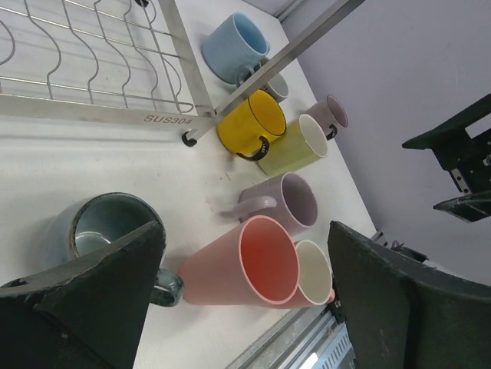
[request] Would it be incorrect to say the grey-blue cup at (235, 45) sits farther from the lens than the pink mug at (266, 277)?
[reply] no
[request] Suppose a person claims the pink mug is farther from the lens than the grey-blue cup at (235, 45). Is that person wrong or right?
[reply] wrong
